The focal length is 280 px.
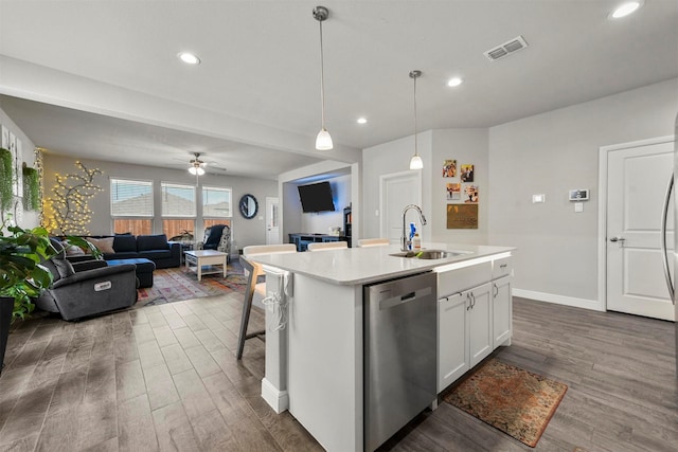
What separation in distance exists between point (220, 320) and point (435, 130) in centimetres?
397

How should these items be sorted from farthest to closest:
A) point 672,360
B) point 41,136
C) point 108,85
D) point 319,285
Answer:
point 41,136
point 108,85
point 672,360
point 319,285

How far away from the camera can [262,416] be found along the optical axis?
5.18 feet

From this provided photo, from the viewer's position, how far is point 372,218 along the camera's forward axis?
5.38m

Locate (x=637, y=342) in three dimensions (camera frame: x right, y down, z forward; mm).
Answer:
(2648, 1035, 2477)

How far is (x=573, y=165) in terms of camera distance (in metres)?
3.52

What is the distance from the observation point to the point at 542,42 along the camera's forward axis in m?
2.27

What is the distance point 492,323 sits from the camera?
7.02 feet

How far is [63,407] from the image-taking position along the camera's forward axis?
5.49ft

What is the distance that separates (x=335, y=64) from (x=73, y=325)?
12.6ft

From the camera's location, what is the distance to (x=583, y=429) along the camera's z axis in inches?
58.0

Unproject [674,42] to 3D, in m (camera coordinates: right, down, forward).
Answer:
(2.74, -1.50, 2.28)

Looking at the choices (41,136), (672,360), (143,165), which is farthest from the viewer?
(143,165)

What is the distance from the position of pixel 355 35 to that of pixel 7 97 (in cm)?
427

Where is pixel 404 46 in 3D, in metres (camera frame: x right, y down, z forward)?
(0.54, -1.49, 2.31)

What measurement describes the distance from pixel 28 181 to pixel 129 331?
3459 millimetres

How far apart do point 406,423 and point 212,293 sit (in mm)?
3575

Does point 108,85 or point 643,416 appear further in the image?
point 108,85

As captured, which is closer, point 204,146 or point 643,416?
point 643,416

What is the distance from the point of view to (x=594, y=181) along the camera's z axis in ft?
11.1

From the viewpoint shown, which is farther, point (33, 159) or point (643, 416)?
point (33, 159)

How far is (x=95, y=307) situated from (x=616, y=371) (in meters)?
4.94

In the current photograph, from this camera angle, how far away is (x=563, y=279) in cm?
364
